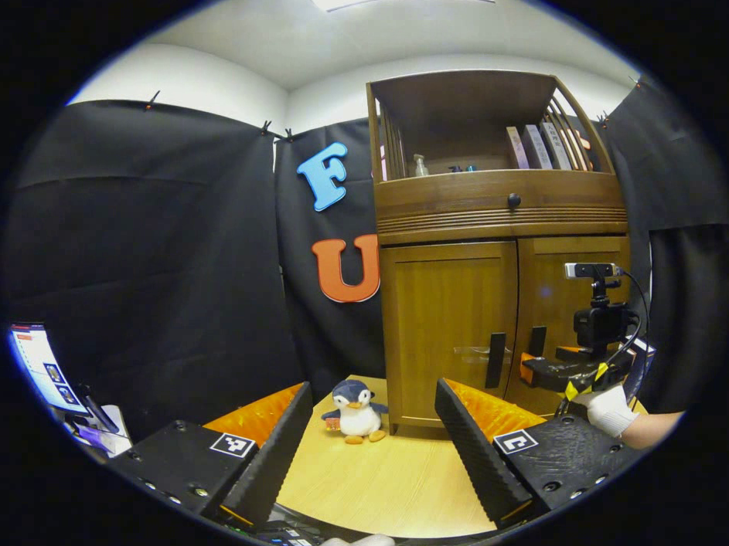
Q: What's the distance to the surface at (344, 231) from the camera position? Measure in centimeters. No need to be exact.
A: 99 centimeters.
Q: Which of the two, the surface at (290, 286) or the surface at (398, 181), is further from the camera?
A: The surface at (290, 286).
Q: Which is further into the scene, the surface at (583, 211) or the surface at (347, 225)?
A: The surface at (347, 225).
Q: How far off is the surface at (471, 172) from whoever took this picture? Measure in centimeters. No need to be exact.
A: 41 centimeters.
